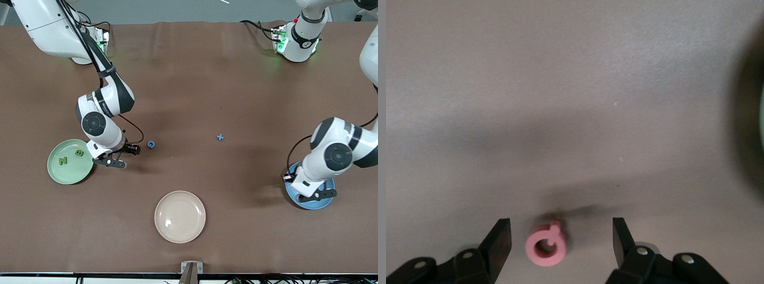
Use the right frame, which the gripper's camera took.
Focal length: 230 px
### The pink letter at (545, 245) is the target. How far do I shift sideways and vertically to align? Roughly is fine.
Left by 14 millimetres; down by 26 millimetres

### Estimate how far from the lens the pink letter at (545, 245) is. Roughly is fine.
Around 185 millimetres

